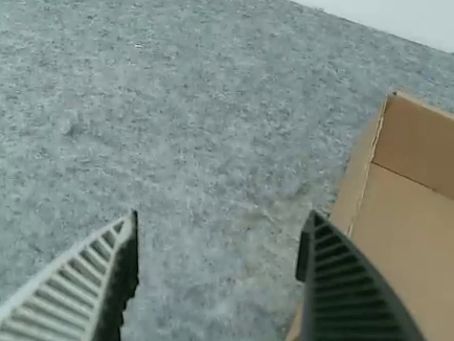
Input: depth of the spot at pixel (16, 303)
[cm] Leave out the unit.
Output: 8.9
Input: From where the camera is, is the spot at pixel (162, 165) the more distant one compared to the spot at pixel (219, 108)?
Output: No.
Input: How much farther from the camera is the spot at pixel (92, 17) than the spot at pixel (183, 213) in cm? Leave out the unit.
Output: 9.8
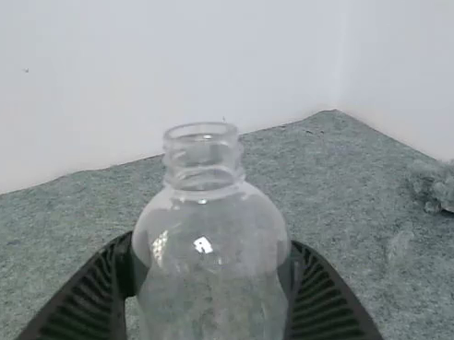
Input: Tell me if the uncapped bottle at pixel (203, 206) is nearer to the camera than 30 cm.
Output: Yes.
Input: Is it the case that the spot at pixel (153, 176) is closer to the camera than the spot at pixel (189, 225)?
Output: No.
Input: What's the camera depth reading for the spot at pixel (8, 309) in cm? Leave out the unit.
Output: 33.0
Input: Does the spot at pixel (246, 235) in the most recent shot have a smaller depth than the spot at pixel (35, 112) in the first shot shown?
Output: Yes.
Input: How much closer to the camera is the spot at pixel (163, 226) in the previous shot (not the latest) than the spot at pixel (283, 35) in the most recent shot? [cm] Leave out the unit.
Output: 31.0
